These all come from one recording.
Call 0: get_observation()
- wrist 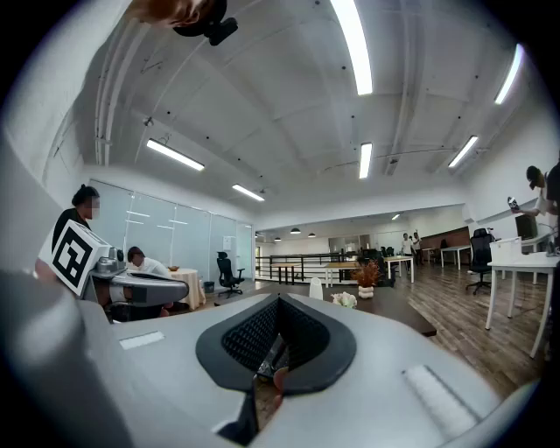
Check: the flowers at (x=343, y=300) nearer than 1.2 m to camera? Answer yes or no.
yes
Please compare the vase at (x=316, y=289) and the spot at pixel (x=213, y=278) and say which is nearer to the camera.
the vase at (x=316, y=289)
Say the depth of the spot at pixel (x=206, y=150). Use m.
2.74 m
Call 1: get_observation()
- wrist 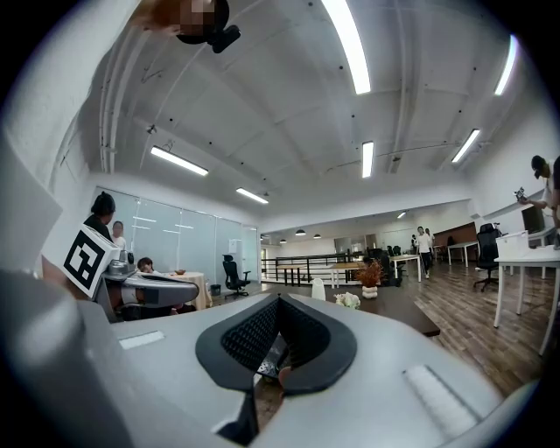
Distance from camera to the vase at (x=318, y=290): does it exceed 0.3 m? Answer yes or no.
yes
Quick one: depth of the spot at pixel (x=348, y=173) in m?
3.78 m
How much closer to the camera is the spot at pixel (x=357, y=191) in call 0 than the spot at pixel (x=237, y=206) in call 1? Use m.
0.90 m
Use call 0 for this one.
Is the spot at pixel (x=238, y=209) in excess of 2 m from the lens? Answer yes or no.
yes
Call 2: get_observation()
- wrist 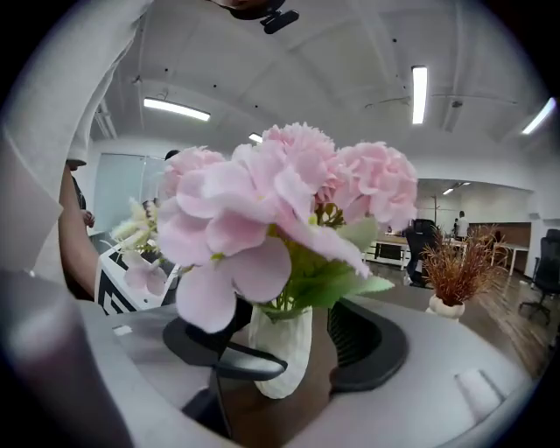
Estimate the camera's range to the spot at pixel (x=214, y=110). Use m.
2.28 m
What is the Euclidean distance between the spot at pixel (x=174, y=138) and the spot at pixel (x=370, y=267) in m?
5.51 m
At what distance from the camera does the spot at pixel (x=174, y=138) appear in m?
2.31 m
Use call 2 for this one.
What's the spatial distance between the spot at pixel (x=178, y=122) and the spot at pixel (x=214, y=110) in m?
0.97 m
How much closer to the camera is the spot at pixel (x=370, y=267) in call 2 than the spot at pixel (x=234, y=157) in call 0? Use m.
0.66 m
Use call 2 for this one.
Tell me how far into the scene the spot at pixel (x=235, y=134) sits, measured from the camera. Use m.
3.21 m
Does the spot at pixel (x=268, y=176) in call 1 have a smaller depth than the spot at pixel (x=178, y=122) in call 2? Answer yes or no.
no
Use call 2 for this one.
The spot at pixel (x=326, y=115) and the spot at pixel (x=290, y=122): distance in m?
0.92 m
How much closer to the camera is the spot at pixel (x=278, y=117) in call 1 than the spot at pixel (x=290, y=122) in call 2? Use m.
0.69 m
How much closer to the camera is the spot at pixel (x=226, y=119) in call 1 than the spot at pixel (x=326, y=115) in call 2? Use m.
0.43 m
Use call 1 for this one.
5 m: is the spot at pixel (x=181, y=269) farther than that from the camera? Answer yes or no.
no
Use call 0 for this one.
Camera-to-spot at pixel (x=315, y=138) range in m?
2.72 m
